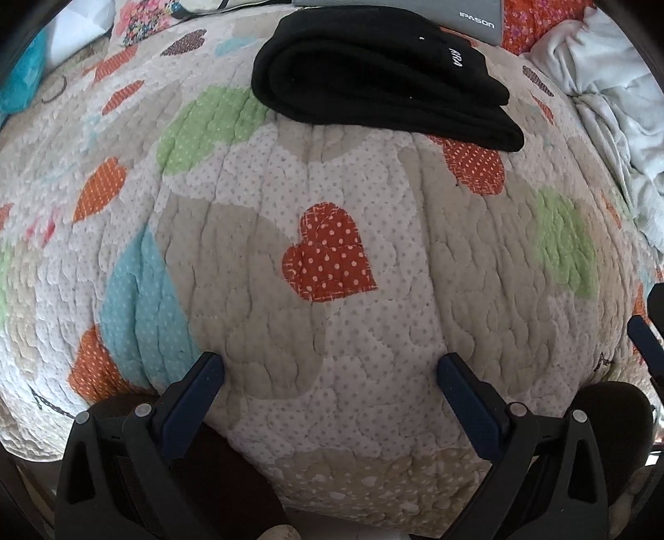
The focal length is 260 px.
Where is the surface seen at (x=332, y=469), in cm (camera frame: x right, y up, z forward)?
(0.1, -10.0, 10.9)

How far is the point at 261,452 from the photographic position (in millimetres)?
110

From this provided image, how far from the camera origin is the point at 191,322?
10.9 centimetres

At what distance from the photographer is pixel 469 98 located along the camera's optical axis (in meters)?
0.118

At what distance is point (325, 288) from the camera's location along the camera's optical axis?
112 millimetres

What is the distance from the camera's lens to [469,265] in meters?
0.116

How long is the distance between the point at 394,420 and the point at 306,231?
98 millimetres

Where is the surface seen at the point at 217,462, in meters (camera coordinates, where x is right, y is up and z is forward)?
(-0.059, -0.096, 0.098)

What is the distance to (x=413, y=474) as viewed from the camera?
107 millimetres

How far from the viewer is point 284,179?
125 mm

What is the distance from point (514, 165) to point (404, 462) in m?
0.215

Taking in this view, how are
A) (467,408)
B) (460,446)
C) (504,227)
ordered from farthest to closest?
1. (504,227)
2. (460,446)
3. (467,408)

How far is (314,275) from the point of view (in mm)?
113

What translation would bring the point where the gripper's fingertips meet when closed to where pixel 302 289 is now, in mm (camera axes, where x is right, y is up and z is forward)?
(-12, 30, -19)

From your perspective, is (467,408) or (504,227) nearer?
(467,408)

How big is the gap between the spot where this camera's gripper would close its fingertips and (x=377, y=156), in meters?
0.107

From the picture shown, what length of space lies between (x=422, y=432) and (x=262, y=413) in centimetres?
7.9

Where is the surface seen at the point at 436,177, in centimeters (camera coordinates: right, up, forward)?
(6.1, 5.8, 13.0)

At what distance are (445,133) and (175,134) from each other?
7.39 inches

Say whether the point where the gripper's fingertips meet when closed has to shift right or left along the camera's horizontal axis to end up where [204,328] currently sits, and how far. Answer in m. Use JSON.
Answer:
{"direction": "left", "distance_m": 0.059}

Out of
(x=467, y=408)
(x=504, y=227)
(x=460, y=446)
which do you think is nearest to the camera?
(x=467, y=408)

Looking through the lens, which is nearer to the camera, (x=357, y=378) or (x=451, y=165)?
(x=357, y=378)

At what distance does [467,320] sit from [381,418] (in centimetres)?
6.2

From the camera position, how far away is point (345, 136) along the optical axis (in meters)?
0.134

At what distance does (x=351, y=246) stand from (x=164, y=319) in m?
0.101

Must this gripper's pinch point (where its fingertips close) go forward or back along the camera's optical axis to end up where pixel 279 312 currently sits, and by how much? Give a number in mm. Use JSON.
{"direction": "back", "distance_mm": 21}
